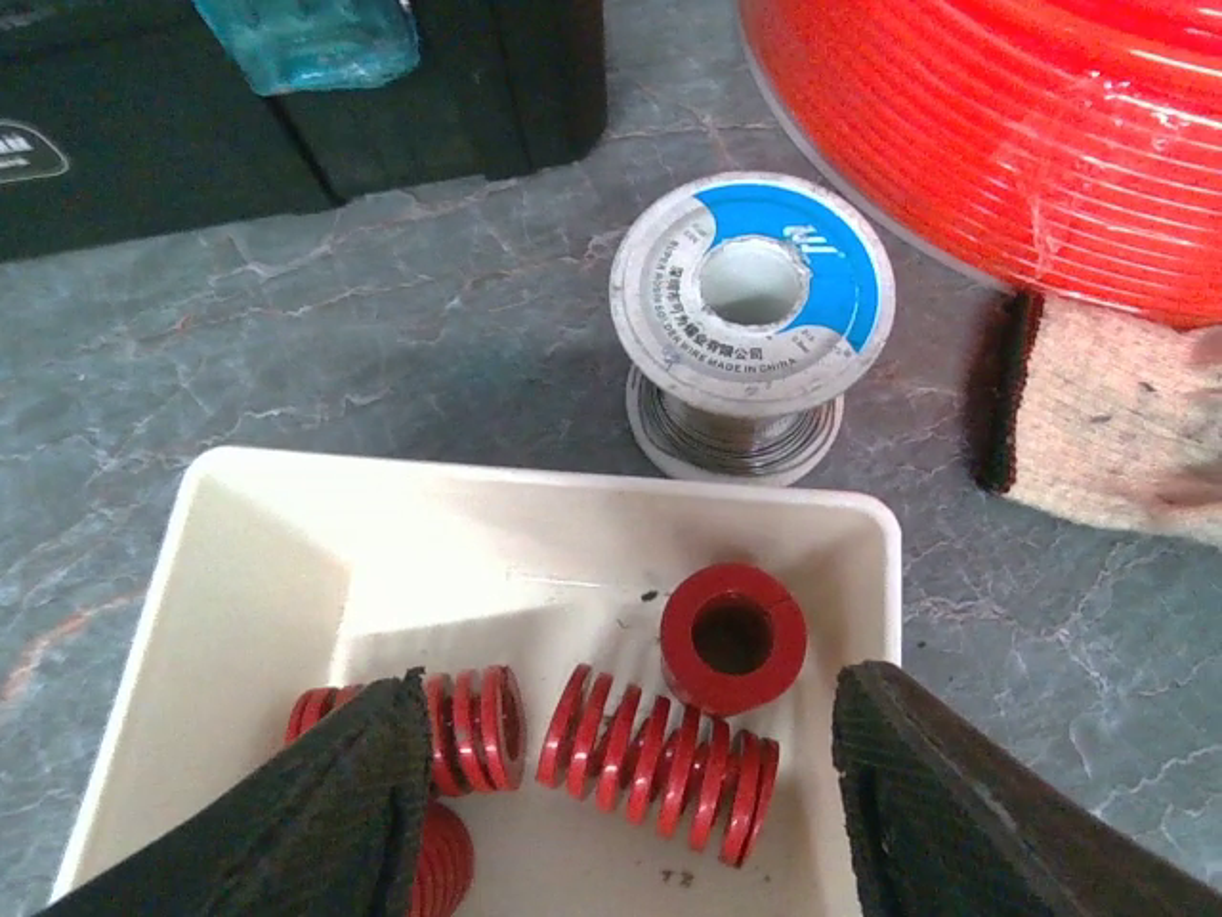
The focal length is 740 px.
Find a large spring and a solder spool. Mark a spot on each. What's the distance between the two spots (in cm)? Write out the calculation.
Large spring: at (718, 778), depth ≈ 16.1 cm
Solder spool: at (753, 285), depth ≈ 17.1 cm
Difference in the image plane ≈ 11.0 cm
Depth difference = 17.1 - 16.1 = 1.0 cm
Distance = √(difference in the image plane² + depth difference²) = √(11.0² + 1.0²) = 11.0 cm
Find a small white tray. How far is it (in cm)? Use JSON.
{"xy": [312, 572], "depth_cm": 19.3}
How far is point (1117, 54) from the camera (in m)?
0.157
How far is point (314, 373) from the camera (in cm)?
24.1
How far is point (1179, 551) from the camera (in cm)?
20.0
